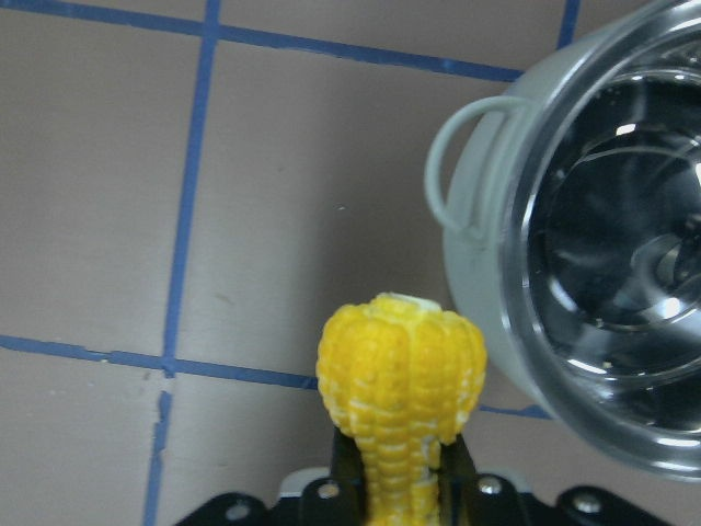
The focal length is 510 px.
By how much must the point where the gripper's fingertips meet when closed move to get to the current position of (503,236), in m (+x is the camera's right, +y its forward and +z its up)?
(0.058, 0.079, 0.071)

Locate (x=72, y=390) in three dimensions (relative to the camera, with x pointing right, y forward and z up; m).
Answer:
(-0.211, 0.382, -0.095)

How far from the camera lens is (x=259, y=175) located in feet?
1.19

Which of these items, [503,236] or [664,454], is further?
[664,454]

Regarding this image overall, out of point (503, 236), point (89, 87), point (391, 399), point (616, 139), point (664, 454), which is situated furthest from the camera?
point (89, 87)

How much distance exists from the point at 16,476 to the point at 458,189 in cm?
39.3

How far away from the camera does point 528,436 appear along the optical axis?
0.39 meters

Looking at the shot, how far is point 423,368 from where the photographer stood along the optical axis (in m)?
0.12

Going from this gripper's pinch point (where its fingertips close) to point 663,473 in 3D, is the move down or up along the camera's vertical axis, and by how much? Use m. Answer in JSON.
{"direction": "down", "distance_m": 0.049}

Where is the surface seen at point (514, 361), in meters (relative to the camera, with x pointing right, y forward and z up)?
(0.079, 0.249, -0.047)

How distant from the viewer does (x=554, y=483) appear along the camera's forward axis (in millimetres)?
397

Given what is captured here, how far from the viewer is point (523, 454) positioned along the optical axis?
0.39m

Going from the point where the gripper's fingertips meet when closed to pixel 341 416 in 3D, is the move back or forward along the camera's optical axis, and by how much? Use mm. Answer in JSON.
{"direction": "back", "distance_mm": 31}

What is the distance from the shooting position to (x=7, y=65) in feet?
1.15

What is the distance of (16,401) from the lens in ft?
1.25

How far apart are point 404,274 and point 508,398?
12.5 centimetres

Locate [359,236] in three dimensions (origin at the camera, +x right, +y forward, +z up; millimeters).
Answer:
(5, 371, 21)

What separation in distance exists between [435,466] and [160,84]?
1.071 feet

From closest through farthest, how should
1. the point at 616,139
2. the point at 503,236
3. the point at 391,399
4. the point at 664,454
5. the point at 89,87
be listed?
the point at 391,399, the point at 503,236, the point at 664,454, the point at 616,139, the point at 89,87

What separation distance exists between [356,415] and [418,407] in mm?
16

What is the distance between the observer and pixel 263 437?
389 mm

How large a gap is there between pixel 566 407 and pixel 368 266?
16.8 cm

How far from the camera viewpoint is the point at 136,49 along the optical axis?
35.1 cm

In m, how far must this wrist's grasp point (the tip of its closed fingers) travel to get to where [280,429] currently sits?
0.25

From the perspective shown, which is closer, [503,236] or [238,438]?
[503,236]

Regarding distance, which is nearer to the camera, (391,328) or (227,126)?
(391,328)

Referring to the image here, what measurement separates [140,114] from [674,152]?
0.36 metres
